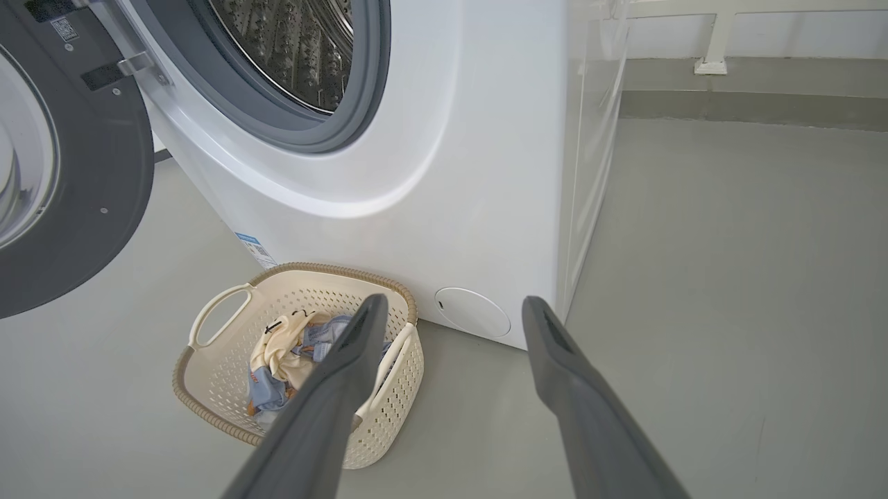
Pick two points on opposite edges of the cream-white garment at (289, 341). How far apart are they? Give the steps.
True span: about 8.0 cm
Edge pixels: (275, 378), (301, 311)
Span in pixels = sqrt((301 - 275)^2 + (378 - 311)^2) = 72 px
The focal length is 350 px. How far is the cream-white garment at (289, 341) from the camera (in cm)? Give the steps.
Depth = focal length * true span / span in pixels = 350 * 8.0 / 72 = 38.9 cm
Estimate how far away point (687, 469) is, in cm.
32.8
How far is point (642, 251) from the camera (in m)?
0.54
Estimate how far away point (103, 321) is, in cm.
67.1
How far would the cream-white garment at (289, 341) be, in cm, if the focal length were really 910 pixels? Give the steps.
Depth = focal length * true span / span in pixels = 910 * 8.0 / 72 = 101.1 cm
